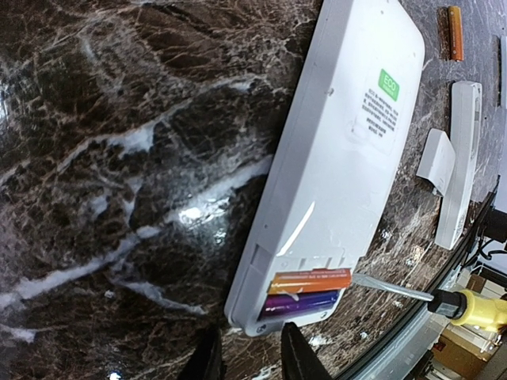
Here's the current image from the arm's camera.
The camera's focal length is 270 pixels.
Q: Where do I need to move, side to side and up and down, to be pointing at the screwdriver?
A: You'd go 103 millimetres right and 3 millimetres down.
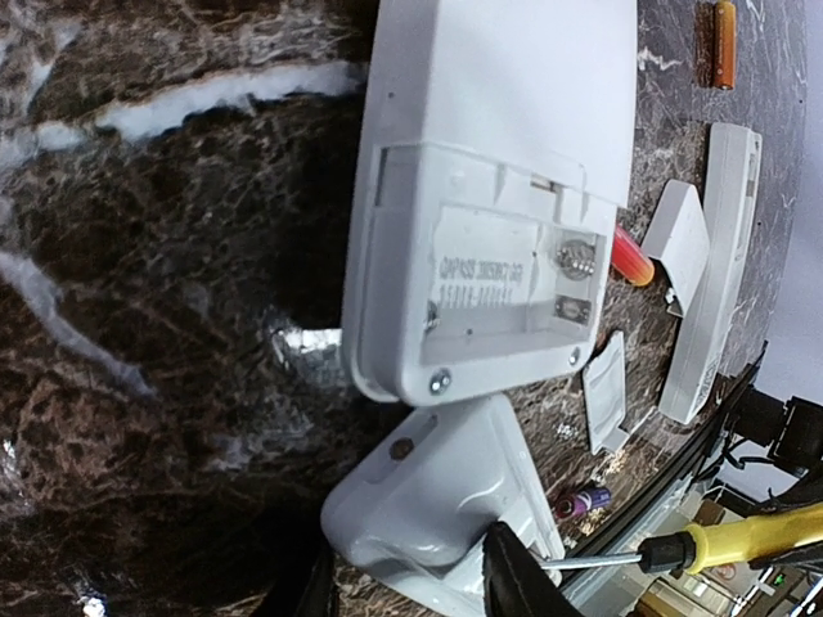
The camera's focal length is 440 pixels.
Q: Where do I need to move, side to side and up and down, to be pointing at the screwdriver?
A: You'd go 99 millimetres right and 34 millimetres down.
